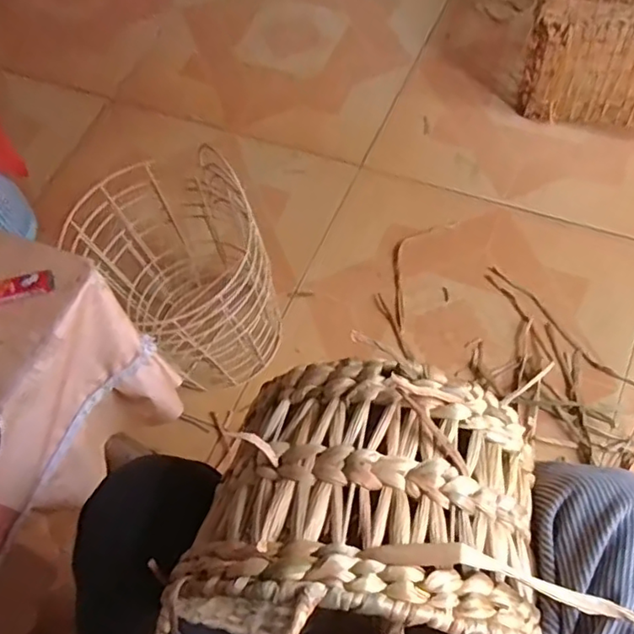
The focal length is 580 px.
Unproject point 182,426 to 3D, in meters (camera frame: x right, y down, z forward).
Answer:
(-0.226, 0.196, 1.027)

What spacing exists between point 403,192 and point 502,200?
0.188 m

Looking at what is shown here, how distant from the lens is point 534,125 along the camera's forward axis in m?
1.180

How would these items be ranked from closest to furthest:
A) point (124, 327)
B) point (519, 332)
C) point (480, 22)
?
point (124, 327) → point (519, 332) → point (480, 22)

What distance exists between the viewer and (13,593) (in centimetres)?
60.2

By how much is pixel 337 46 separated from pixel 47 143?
72.7 cm

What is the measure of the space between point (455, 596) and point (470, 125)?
107.0 cm

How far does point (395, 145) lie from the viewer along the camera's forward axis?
1.216 metres

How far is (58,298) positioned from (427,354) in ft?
1.898

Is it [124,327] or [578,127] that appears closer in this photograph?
[124,327]

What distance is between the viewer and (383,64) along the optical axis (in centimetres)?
133.4

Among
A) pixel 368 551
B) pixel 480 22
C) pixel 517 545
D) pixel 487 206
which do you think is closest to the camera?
pixel 368 551

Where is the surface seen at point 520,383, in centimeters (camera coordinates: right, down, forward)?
(33.9, 11.1, 92.3)

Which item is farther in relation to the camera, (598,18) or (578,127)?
(578,127)

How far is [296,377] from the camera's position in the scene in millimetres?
411

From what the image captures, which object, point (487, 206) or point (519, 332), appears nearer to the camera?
point (519, 332)

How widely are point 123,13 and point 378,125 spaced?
810mm

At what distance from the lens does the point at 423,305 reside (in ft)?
3.396

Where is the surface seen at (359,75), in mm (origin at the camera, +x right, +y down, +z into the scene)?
(103, -496, 1338)

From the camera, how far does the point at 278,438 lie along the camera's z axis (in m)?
0.383

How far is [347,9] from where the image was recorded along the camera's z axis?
1.432 meters

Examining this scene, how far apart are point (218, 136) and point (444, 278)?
1.888ft

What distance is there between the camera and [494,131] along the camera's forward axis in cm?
117.8
